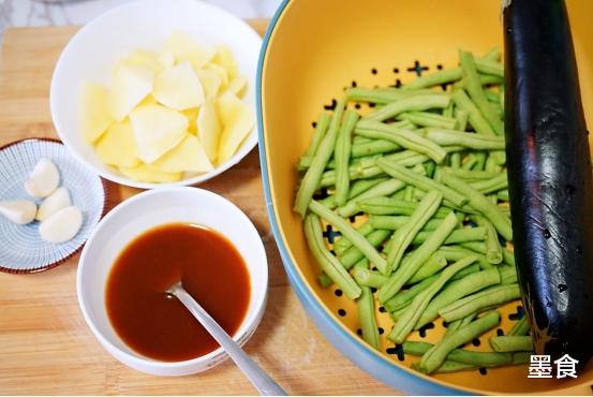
the peeled garlic seen at [61, 225] size along longest axis:
3 centimeters
the peeled garlic seen at [61, 225] aperture needed:
2 centimeters
the small white bowl seen at [149, 219] span across:
11 centimeters
the white bowl rim seen at [156, 363] grip opening:
10 centimeters
